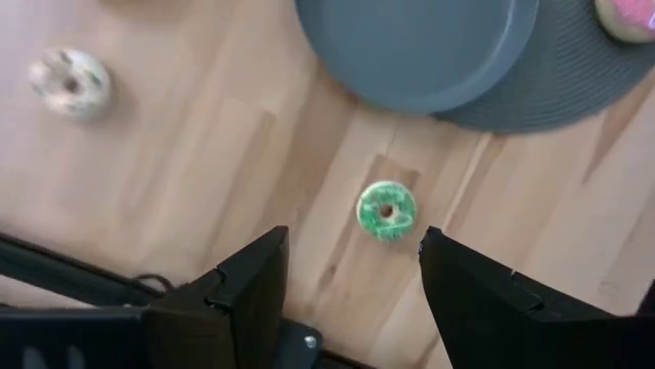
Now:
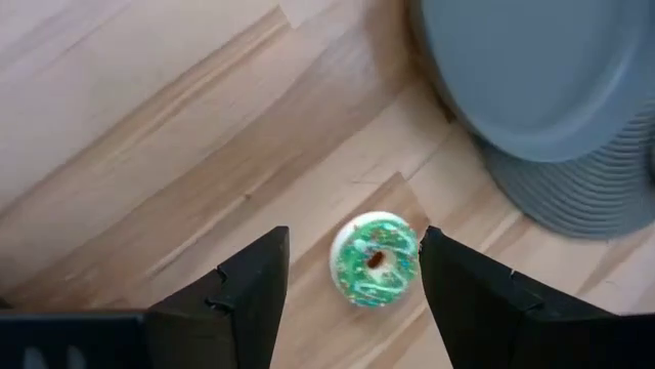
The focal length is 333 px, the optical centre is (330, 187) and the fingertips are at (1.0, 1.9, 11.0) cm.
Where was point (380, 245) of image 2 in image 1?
[379, 202]
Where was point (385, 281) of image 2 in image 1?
[396, 221]
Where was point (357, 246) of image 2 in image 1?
[366, 209]
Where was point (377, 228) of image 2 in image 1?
[374, 194]
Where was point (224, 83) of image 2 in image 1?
[263, 157]
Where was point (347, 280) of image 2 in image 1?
[370, 229]
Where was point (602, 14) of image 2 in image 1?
out of view
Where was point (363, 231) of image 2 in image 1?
[366, 199]
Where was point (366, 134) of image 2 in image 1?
[348, 143]
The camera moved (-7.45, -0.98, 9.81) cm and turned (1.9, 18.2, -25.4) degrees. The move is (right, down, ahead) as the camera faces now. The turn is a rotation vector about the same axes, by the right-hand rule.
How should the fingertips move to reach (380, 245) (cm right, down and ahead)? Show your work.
Match in image 1: (379, 202)
Lens distortion: small
Without the rotation = (379, 202) rotated by (-1.9, -18.2, 25.4) degrees = (262, 209)
Parallax in x = 262 - 380 = -118 px
Pixels from centre = 262 - 330 = -68 px
Depth = (focal length * move right - pixels from centre * move ahead) / parallax = (333 * (-7.45) - (-68) * 9.81) / (-118) = (-2480.85 - (-667.08)) / (-118) = -1813.77 / (-118) = 15.4 cm
Right of the camera = (x - centre x) * depth / focal length = (380 - 330) * 15.4 / 333 = 2.3 cm
Down from the camera = (y - centre y) * depth / focal length = (245 - 187) * 15.4 / 333 = 2.7 cm
Offset = (right, down, depth) - fingertips = (2.3, 2.7, 15.4) - (1.0, 1.9, 11.0) = (1.3, 0.8, 4.4) cm
Between the fingers? no
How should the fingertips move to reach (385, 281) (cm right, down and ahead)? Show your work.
Match in image 1: (396, 221)
Lens distortion: small
Without the rotation = (396, 221) rotated by (-1.9, -18.2, 25.4) degrees = (269, 234)
Parallax in x = 269 - 385 = -116 px
Pixels from centre = 269 - 330 = -61 px
Depth = (focal length * move right - pixels from centre * move ahead) / parallax = (333 * (-7.45) - (-61) * 9.81) / (-116) = (-2480.85 - (-598.41)) / (-116) = -1882.44 / (-116) = 16.2 cm
Right of the camera = (x - centre x) * depth / focal length = (385 - 330) * 16.2 / 333 = 2.7 cm
Down from the camera = (y - centre y) * depth / focal length = (281 - 187) * 16.2 / 333 = 4.6 cm
Offset = (right, down, depth) - fingertips = (2.7, 4.6, 16.2) - (1.0, 1.9, 11.0) = (1.7, 2.7, 5.2) cm
Between the fingers? no
